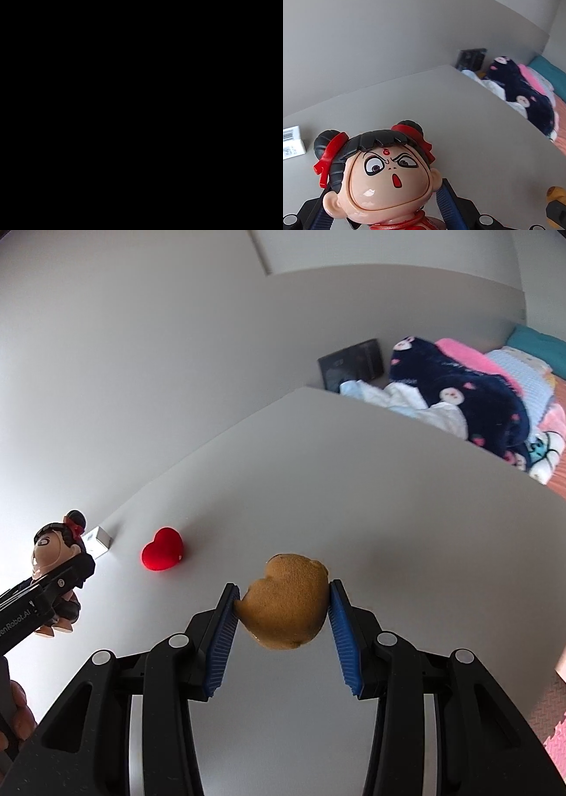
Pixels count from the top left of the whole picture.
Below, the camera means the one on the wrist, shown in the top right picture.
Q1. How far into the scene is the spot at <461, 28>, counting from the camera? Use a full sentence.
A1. Looking through the camera, the spot at <461, 28> is about 45.3 cm away.

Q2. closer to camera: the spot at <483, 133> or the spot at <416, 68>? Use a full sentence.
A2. Depth-wise, of the spot at <483, 133> and the spot at <416, 68>, the nearer is the spot at <483, 133>.

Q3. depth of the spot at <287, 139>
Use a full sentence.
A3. Measured from the camera, the spot at <287, 139> is 17.7 cm away.

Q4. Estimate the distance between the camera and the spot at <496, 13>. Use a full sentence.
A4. Looking through the camera, the spot at <496, 13> is about 54.7 cm away.

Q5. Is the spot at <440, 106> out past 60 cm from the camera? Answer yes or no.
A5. No

